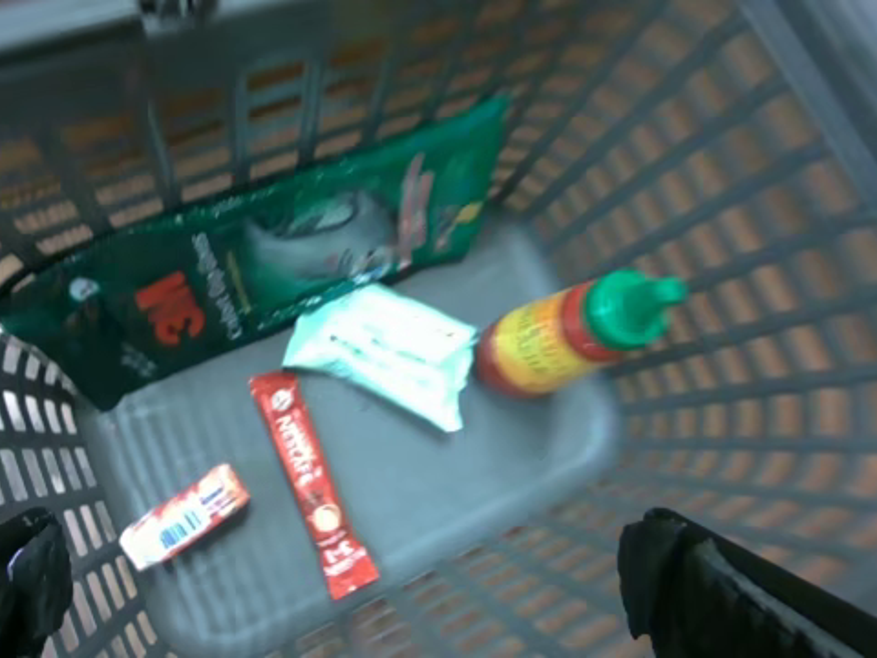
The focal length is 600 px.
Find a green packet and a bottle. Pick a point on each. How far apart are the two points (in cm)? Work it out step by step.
Green packet: at (200, 280), depth ≈ 33.5 cm
Bottle: at (569, 331), depth ≈ 31.7 cm
Gap across the image ≈ 20.4 cm
Depth gap = 33.5 − 31.7 = 1.8 cm
Total distance = √(gap across the image² + depth gap²) = √(20.4² + 1.8²) = 20.5 cm
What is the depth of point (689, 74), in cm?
29.8
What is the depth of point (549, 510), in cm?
40.1
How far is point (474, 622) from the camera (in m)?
0.30
